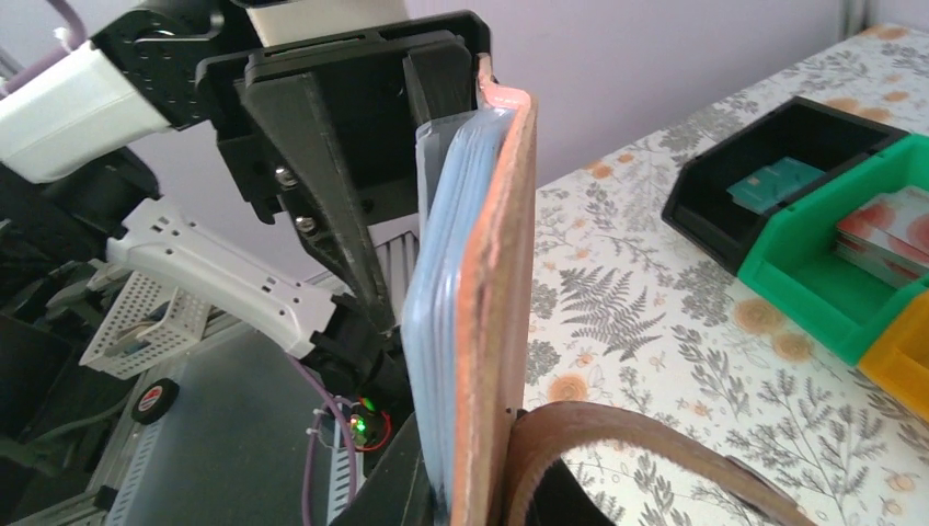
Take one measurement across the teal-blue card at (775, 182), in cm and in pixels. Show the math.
True span ≈ 8.4 cm
Edge pixels: (739, 205), (806, 164)
Span in pixels = √((806 - 739)² + (205 - 164)²) = 79 px
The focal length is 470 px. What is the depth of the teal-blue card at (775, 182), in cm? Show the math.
Distance from the camera = focal length · true span / span in pixels = 470 · 8.4 / 79 = 50.0 cm
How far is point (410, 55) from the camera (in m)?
0.14
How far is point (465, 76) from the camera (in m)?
0.15
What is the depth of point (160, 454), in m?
0.70
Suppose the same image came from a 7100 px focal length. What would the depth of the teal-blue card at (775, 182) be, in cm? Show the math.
Distance from the camera = focal length · true span / span in pixels = 7100 · 8.4 / 79 = 754.9 cm
